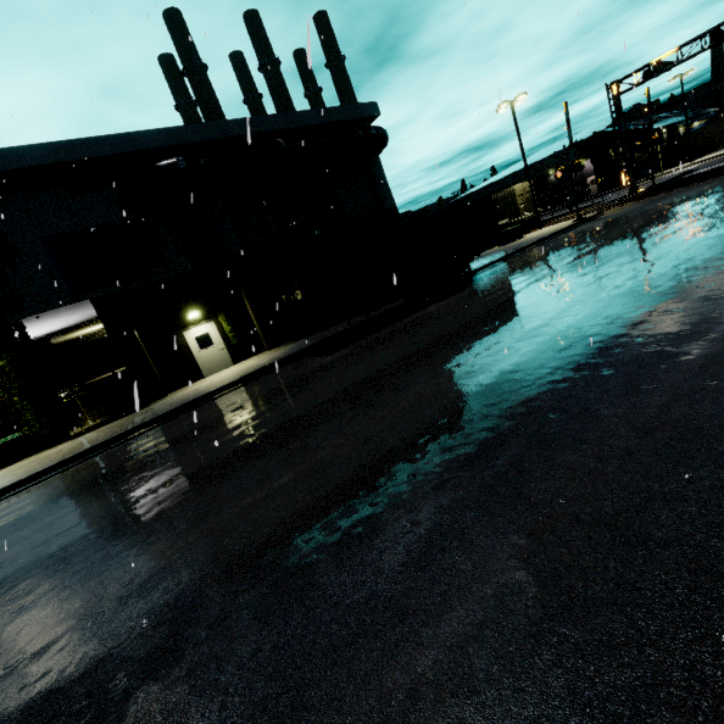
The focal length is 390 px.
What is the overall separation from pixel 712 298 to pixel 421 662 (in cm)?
771

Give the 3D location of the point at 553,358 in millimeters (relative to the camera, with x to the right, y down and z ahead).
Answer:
(3334, -42, 6703)

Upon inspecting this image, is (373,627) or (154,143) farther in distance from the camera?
(154,143)

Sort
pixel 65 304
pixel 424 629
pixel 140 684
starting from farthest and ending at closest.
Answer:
pixel 65 304 → pixel 140 684 → pixel 424 629

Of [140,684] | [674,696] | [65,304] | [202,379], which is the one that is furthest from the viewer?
[202,379]

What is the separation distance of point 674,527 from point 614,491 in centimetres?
55

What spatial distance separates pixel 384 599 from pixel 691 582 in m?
2.17

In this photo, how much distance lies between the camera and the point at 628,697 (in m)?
2.05

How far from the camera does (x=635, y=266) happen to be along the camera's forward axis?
10705mm

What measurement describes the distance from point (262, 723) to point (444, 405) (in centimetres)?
474

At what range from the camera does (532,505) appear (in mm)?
3638

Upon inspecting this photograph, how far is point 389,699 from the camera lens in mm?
2490

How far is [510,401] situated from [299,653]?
13.8ft

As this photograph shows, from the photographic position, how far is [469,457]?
4771mm

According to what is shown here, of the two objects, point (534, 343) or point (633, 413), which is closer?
point (633, 413)

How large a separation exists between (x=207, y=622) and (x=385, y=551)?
1836mm

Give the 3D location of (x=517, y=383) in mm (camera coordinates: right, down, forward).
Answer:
(2538, 358, 6307)

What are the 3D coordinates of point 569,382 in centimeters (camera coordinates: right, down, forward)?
(307, 31, 569)

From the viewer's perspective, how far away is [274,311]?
20.8 metres

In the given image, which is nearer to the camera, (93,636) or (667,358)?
(93,636)

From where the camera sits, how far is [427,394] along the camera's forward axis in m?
7.29

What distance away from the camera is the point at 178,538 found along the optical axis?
553cm

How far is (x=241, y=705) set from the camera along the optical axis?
2.82 m
